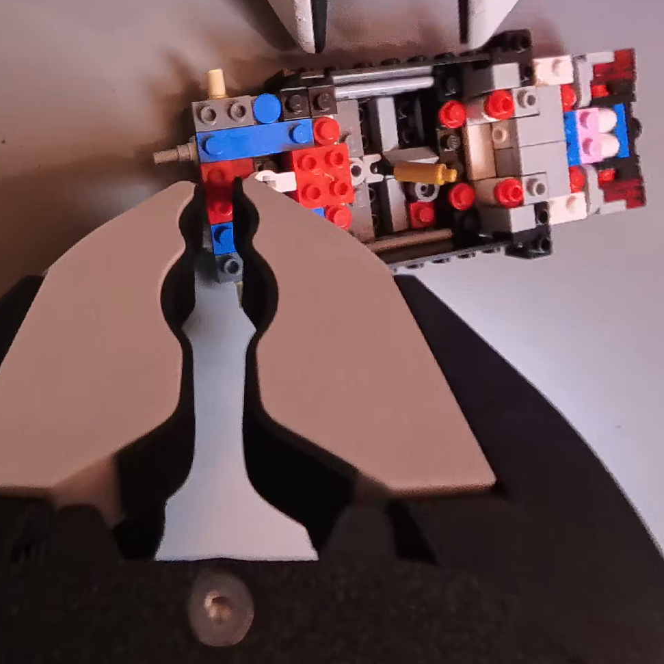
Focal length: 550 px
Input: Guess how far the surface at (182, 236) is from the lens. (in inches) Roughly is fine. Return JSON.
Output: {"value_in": 4}
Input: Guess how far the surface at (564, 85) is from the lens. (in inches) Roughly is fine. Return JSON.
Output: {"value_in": 6}
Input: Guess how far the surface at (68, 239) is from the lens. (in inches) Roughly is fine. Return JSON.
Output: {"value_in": 5}
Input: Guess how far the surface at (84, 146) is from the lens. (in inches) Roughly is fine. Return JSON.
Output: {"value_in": 5}
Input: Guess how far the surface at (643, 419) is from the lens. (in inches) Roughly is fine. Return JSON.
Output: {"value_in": 9}
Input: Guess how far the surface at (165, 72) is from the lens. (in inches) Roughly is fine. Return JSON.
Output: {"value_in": 5}
